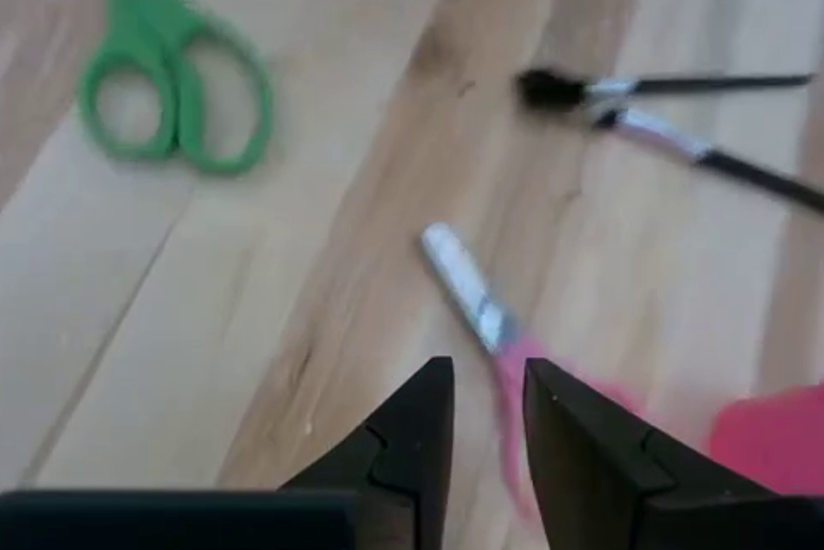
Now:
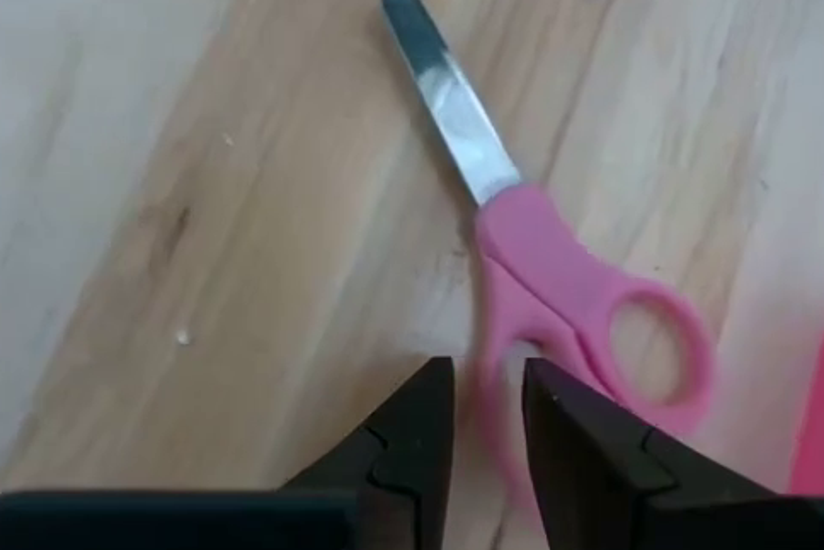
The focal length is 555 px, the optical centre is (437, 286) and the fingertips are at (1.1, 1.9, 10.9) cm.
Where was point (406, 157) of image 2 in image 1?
[439, 320]
